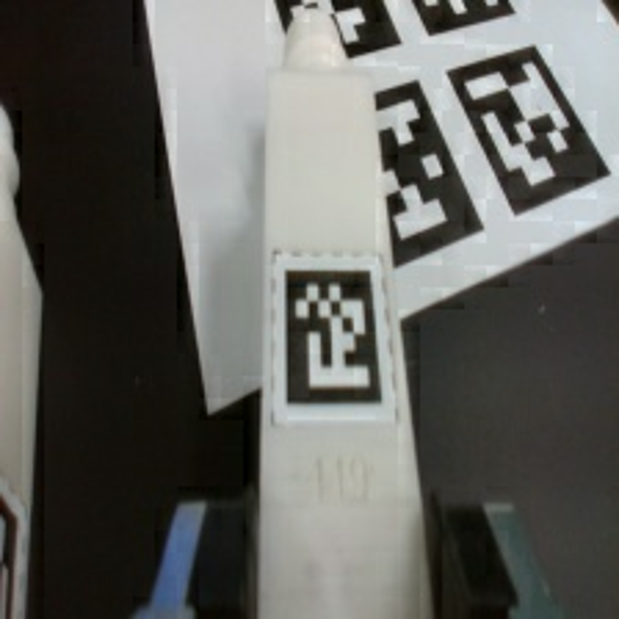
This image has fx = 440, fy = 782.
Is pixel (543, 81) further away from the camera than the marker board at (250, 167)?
yes
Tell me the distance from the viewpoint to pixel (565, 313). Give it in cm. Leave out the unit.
14.4
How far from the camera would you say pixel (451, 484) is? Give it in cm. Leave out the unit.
11.8
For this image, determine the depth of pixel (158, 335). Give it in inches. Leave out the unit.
4.9
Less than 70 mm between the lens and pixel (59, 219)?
no
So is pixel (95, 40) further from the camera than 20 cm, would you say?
no
